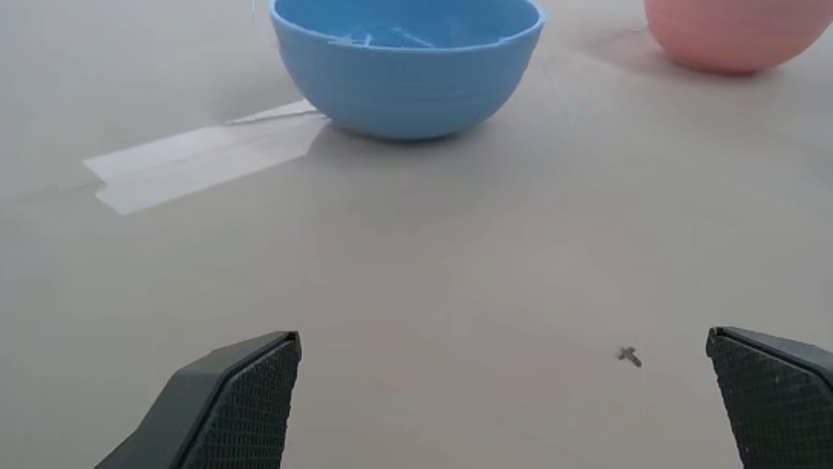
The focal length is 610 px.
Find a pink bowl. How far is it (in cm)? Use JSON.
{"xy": [723, 14], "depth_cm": 37.1}
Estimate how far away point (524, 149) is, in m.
0.308
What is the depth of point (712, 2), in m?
0.367
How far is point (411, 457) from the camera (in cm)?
15.9
